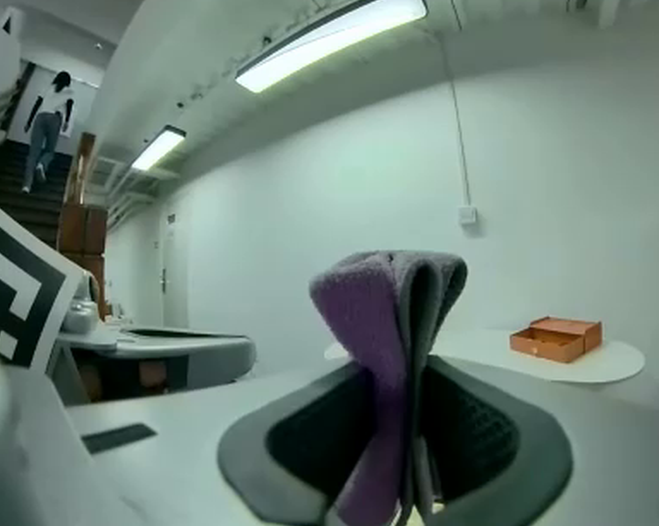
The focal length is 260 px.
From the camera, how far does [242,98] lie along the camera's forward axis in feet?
6.703

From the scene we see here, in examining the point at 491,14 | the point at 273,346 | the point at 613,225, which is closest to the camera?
the point at 613,225

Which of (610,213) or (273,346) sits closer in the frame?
(610,213)

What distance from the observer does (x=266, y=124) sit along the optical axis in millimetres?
2150

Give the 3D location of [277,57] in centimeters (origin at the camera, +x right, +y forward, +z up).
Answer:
(-34.3, 117.8, 109.1)

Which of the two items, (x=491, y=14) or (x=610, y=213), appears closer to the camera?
(x=610, y=213)

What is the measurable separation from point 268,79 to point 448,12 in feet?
3.855

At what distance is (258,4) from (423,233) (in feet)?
5.472

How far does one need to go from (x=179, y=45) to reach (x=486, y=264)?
7.955ft

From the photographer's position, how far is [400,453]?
95 millimetres

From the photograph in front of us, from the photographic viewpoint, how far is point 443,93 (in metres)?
1.171

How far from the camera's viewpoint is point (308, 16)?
1.187m

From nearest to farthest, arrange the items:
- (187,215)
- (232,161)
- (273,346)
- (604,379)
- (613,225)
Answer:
(604,379) → (613,225) → (273,346) → (232,161) → (187,215)

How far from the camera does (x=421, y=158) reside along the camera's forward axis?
50.16 inches

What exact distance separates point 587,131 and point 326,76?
5.944 ft

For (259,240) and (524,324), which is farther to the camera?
(259,240)

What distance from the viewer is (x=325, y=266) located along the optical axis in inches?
67.23

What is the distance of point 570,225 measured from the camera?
0.823 metres

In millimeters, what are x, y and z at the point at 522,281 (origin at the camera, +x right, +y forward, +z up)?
(866, 979, -113)

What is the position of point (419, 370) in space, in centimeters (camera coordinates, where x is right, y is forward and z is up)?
(3.3, 9.3, -4.2)

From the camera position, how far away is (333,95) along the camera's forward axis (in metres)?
1.676

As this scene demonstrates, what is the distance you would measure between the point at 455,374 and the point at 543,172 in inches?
51.44

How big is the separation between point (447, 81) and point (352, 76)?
73.0cm
